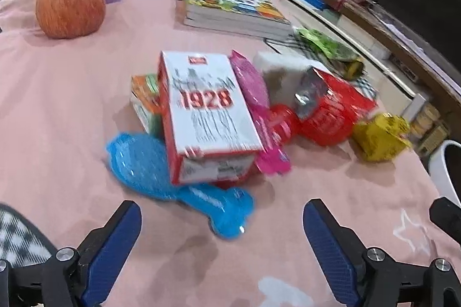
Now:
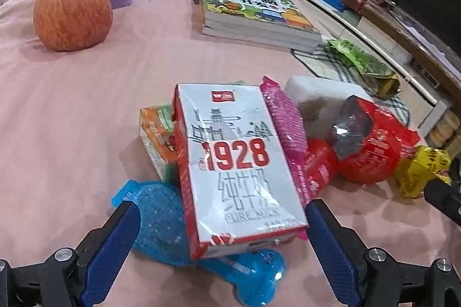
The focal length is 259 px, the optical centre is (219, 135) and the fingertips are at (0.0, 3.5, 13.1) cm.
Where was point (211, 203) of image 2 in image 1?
[186, 129]
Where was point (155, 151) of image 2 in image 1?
[143, 108]
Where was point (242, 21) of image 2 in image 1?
[219, 13]
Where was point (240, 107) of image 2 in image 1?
[211, 68]
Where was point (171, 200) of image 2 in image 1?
[156, 145]
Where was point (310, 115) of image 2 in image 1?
[274, 84]
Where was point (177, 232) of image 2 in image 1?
[160, 169]
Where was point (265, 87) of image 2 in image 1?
[234, 58]
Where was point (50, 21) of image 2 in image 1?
[52, 11]
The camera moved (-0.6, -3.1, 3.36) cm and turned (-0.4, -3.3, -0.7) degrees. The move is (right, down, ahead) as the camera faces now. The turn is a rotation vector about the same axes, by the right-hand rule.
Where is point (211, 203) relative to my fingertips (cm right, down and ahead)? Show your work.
Match in image 1: (186, 129)
Lens distortion: small
With the camera's turn undone = (186, 129) rotated by (0.4, 3.3, 0.7) degrees = (201, 127)
Disparity in y = 127 - 203 = -76 px
Pixels from centre = 127 - 135 = -8 px
Depth = (focal length · move down - pixels from centre · move ahead) / disparity = (259 · (-3.1) - (-8) · 3.36) / (-76) = (-802.9 - (-26.88)) / (-76) = -776.02 / (-76) = 10.2 cm
Right of the camera = (x - centre x) · depth / focal length = (211 - 219) · 10.2 / 259 = -0.3 cm
Down from the camera = (y - centre y) · depth / focal length = (203 - 135) · 10.2 / 259 = 2.7 cm
From the fingertips = (right, down, depth) - fingertips = (-0.3, 2.7, 10.2) - (0.0, 3.5, 13.1) = (-0.3, -0.8, -2.9) cm
Would closing now pinch that exact spot? maybe
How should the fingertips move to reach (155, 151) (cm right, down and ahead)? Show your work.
Match in image 1: (143, 108)
Lens distortion: small
With the camera's turn undone = (143, 108) rotated by (0.4, 3.3, 0.7) degrees = (159, 106)
Disparity in y = 106 - 151 = -45 px
Pixels from centre = 106 - 135 = -29 px
Depth = (focal length · move down - pixels from centre · move ahead) / disparity = (259 · (-3.1) - (-29) · 3.36) / (-45) = (-802.9 - (-97.44)) / (-45) = -705.46 / (-45) = 15.7 cm
Right of the camera = (x - centre x) · depth / focal length = (155 - 219) · 15.7 / 259 = -3.9 cm
Down from the camera = (y - centre y) · depth / focal length = (151 - 135) · 15.7 / 259 = 1.0 cm
From the fingertips = (right, down, depth) - fingertips = (-3.9, 1.0, 15.7) - (0.0, 3.5, 13.1) = (-3.9, -2.5, 2.6) cm
Would closing now pinch that exact spot? no
